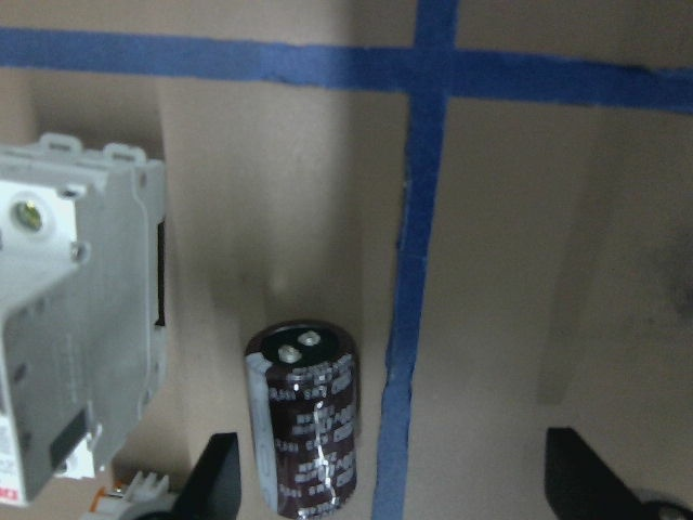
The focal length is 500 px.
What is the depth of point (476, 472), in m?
0.17
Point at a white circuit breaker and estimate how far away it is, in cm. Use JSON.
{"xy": [66, 326], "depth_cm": 10.5}
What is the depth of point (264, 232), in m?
0.14
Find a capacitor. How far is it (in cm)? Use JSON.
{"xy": [303, 429], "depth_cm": 13.3}
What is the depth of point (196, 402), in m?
0.17
